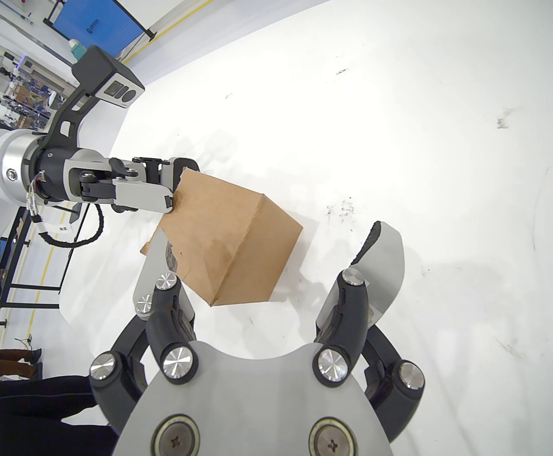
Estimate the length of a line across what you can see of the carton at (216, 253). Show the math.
True size: about 7.4 cm
Endpoints: (196, 293), (249, 190)
Apparent size = sqrt((249 - 196)^2 + (293 - 190)^2) = 116 px
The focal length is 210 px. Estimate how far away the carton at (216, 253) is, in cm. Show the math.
Distance = focal length * true size / apparent size = 210 * 7.4 / 116 = 13.4 cm
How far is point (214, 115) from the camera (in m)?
0.327
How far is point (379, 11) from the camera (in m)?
0.221
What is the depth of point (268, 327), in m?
0.187
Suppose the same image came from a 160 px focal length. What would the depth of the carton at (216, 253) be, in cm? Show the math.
Distance = focal length * true size / apparent size = 160 * 7.4 / 116 = 10.2 cm
